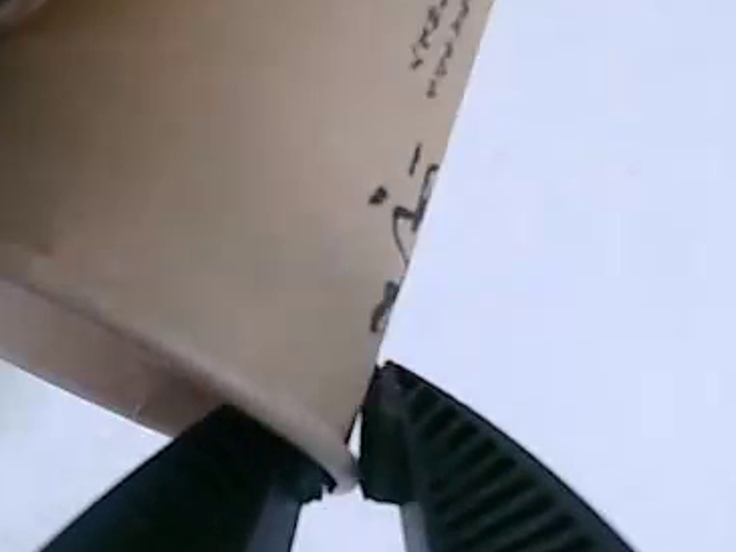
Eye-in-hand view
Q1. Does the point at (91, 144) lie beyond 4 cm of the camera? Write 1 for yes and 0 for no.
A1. 1

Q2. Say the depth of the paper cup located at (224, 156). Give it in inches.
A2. 3.9 in or so.

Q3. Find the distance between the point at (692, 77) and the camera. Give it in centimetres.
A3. 24.1 cm or so.

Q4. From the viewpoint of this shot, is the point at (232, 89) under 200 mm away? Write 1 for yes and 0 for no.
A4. 1

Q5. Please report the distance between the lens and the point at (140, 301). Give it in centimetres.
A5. Its depth is about 9.1 cm.

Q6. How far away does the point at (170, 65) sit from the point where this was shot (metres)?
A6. Approximately 0.098 m.

